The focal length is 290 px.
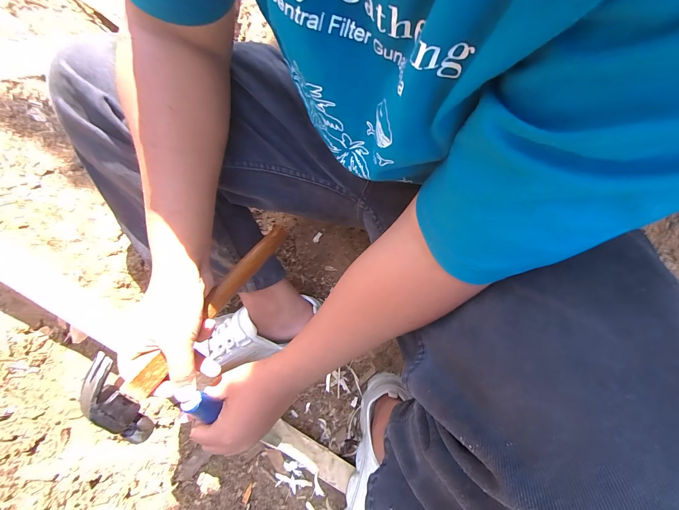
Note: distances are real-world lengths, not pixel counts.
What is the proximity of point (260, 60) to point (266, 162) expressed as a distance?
0.114 metres

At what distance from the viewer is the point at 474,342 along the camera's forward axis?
7.81 inches

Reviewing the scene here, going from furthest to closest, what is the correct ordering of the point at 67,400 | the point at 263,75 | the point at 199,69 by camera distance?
the point at 67,400, the point at 263,75, the point at 199,69

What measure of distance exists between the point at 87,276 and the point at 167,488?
0.375 m

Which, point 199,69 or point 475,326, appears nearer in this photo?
point 475,326

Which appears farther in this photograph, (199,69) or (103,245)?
(103,245)

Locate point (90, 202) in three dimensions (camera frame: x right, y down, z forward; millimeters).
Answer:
(-431, -90, 508)

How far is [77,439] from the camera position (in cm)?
46.1

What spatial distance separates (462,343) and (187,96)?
0.315 m

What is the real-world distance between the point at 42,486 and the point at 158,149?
57.2cm

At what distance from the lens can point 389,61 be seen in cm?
19.2

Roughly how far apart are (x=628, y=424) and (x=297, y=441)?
0.473 m

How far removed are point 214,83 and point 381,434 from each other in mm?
533

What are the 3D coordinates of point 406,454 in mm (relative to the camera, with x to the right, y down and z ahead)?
(67, 200, 294)

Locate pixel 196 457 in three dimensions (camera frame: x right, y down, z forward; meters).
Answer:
(-0.239, 0.337, 0.488)

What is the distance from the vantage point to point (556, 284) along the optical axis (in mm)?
183

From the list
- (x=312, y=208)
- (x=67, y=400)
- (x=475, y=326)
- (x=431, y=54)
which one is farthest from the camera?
(x=67, y=400)

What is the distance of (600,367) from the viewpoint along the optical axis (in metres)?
0.140

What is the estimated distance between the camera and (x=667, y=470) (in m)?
0.112

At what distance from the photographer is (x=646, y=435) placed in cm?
11.9

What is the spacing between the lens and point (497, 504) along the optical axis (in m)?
0.154

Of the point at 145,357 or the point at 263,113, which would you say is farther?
the point at 263,113

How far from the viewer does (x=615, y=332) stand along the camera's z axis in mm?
148
